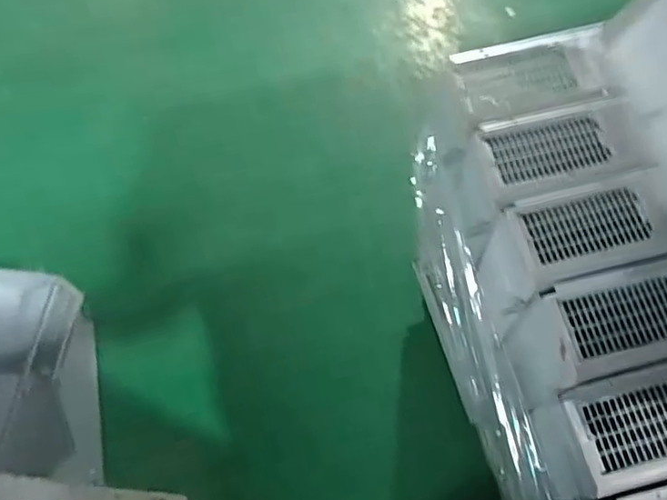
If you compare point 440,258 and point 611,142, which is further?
point 440,258

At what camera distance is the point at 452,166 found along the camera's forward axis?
0.86m

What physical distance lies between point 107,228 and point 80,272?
13.7 centimetres

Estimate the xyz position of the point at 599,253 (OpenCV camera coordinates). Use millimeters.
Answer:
(324, 4, 703)

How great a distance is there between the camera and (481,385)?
31.51 inches

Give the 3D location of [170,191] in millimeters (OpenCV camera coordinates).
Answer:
(-444, -157, 1756)

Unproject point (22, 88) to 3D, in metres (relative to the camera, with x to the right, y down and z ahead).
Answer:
(-1.093, -0.564, 2.334)

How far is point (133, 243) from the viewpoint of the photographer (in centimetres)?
171.9

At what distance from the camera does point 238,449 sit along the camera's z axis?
1450 millimetres

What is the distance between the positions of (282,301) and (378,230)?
339 millimetres

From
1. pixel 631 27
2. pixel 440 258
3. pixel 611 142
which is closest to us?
pixel 631 27

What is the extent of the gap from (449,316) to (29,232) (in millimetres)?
1253

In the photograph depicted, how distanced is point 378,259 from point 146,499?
0.85 meters

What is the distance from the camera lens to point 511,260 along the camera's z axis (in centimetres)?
76.1

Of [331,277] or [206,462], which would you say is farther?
[331,277]

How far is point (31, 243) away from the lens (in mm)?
1669

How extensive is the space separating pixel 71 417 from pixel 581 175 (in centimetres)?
108.2

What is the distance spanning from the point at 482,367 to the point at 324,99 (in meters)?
1.13

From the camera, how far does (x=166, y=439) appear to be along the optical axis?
5.171 feet

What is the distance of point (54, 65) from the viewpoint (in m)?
2.43

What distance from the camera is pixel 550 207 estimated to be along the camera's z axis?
0.73m

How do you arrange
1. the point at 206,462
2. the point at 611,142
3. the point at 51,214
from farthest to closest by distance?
the point at 51,214
the point at 206,462
the point at 611,142
